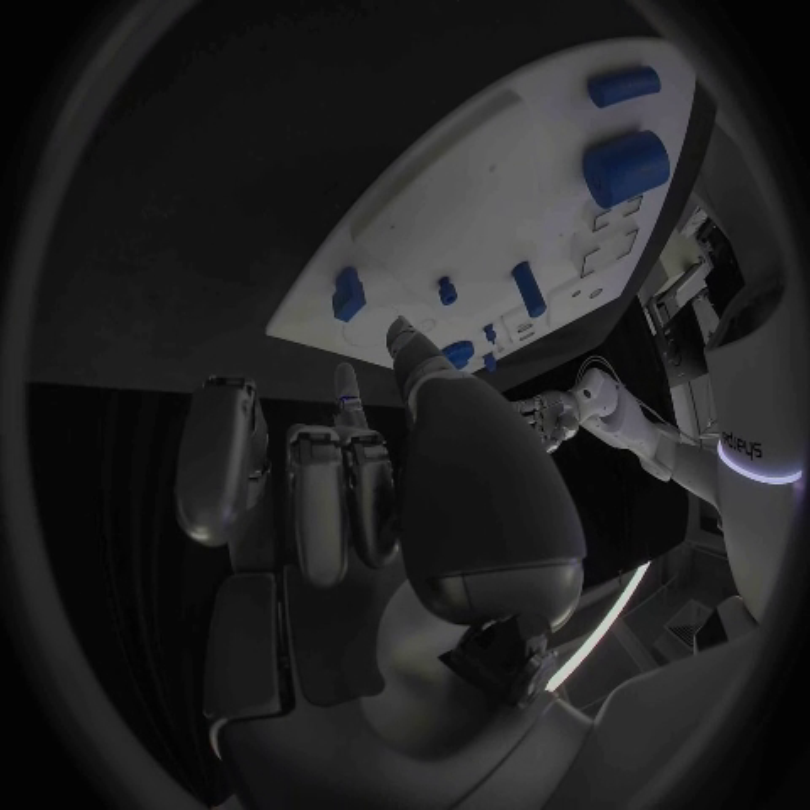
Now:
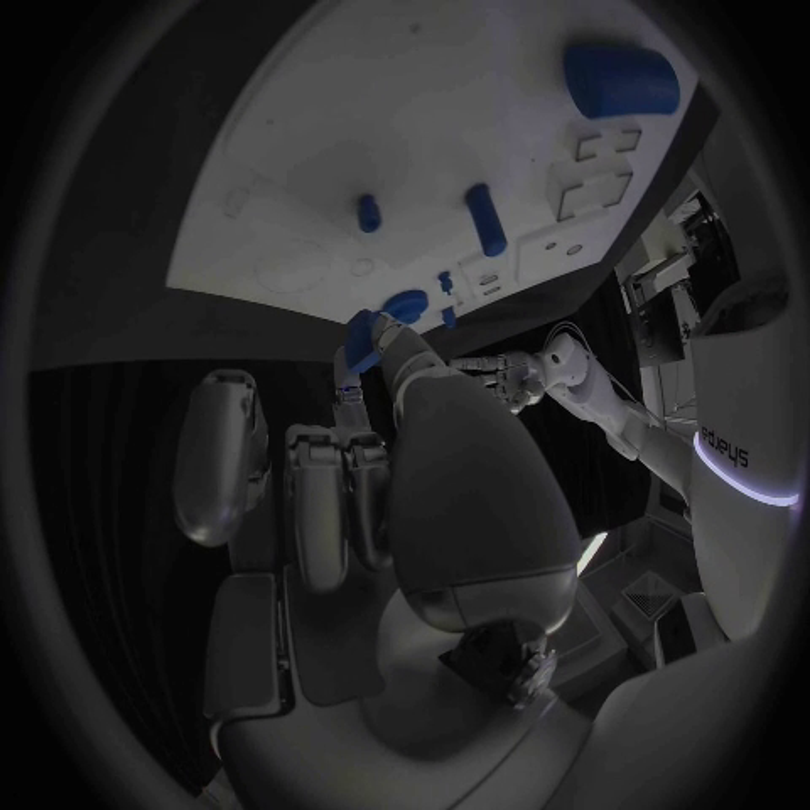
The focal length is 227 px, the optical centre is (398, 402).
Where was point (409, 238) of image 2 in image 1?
[468, 304]
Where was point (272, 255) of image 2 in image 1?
[360, 316]
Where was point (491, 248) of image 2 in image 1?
[535, 311]
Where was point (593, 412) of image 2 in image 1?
[626, 439]
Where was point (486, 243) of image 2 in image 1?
[530, 308]
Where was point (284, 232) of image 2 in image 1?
[374, 299]
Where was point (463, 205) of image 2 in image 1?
[510, 277]
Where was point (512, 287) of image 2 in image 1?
[544, 330]
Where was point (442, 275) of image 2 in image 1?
[487, 327]
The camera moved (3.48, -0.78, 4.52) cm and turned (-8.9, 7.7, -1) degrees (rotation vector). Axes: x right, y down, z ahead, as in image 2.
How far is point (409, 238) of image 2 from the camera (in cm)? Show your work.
In image 1: (468, 304)
Lens distortion: too large to triangulate
Estimated depth ≈ 15.8 cm
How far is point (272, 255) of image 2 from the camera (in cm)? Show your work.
In image 1: (360, 316)
Lens distortion: too large to triangulate
Estimated depth ≈ 14.4 cm
